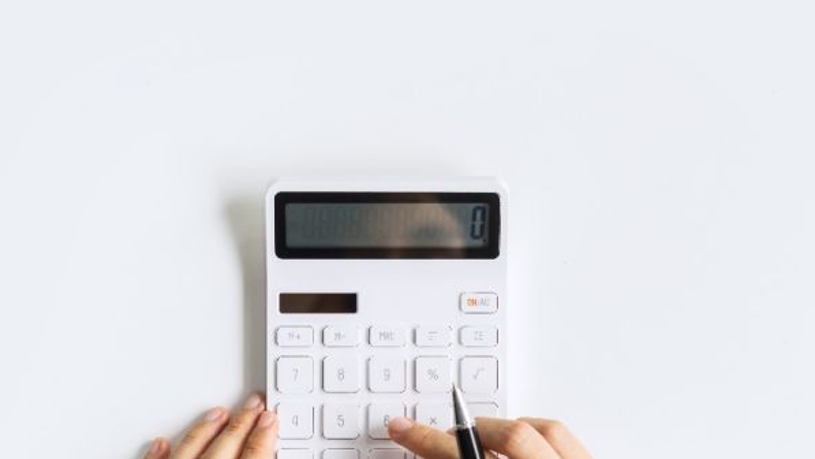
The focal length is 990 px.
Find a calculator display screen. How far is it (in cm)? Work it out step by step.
Location: (387, 224)
Opposite edges: (277, 224), (498, 227)
Apparent span = sqrt((498 - 277)^2 + (227 - 224)^2) = 221 px
True span ≈ 11.1 cm
Depth = focal length * true span / apparent span = 990 * 11.1 / 221 = 49.7 cm
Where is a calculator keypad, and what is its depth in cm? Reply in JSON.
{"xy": [363, 407], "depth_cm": 50.1}
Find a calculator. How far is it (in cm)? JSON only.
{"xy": [376, 339], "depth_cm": 49.9}
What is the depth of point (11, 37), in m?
0.519
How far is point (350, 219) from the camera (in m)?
0.496
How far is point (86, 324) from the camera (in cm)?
51.7
